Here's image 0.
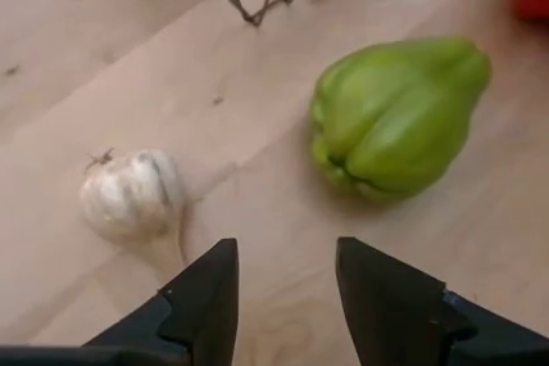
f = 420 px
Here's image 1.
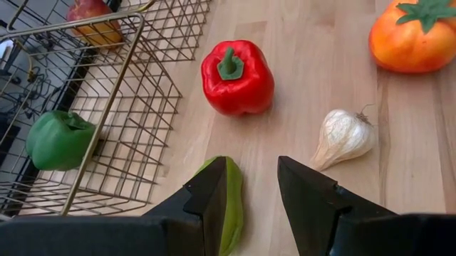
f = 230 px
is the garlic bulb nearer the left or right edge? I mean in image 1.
right
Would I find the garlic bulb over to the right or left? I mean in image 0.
left
